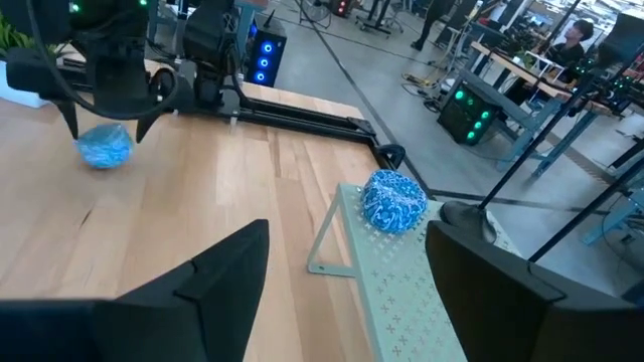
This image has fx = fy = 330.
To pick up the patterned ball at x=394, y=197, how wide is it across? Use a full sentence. Width-wise, the patterned ball at x=394, y=197 comes in at 58 mm.
